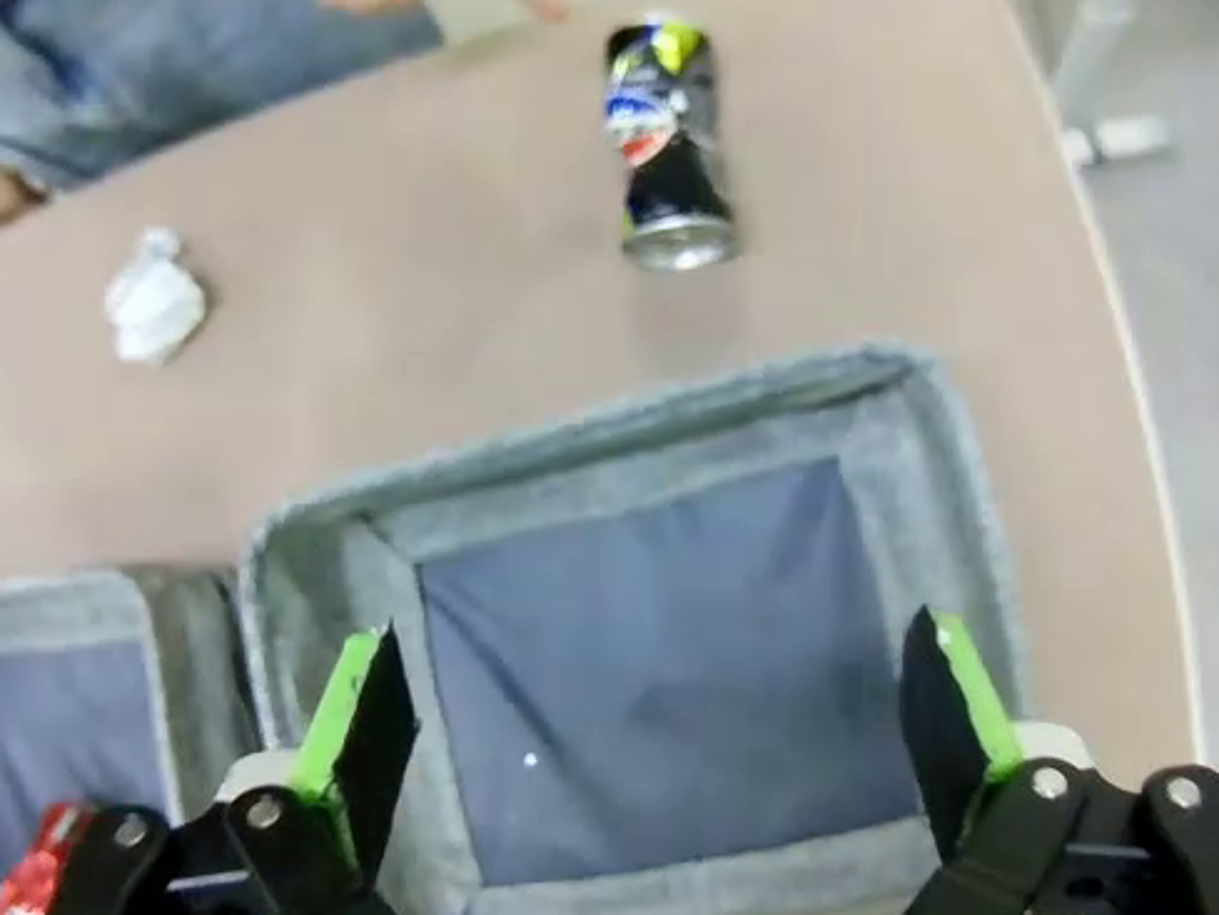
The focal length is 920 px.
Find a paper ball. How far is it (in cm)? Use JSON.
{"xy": [155, 297], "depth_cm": 44.7}
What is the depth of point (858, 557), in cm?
37.3
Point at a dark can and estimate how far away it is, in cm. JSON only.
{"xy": [666, 135], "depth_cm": 38.4}
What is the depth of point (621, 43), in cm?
40.0
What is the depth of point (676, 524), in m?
0.396
